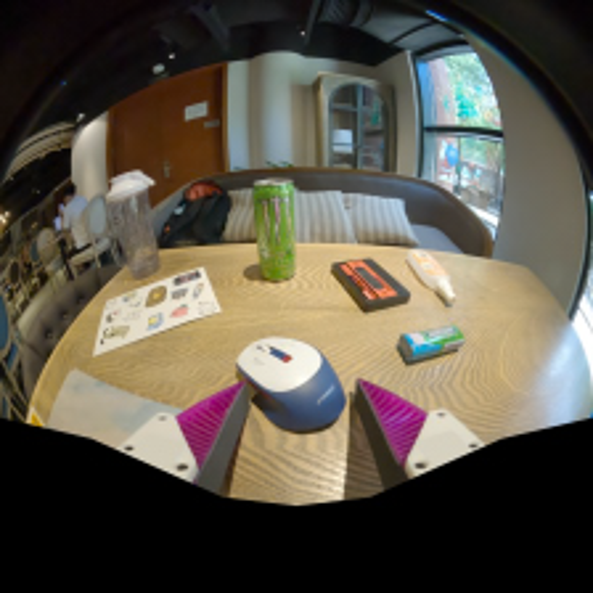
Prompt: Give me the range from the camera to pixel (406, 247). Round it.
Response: approximately 98 cm

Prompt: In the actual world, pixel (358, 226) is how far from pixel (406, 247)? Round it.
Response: approximately 25 cm

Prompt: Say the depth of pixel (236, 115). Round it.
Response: approximately 201 cm

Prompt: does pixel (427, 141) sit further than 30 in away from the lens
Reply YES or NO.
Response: YES

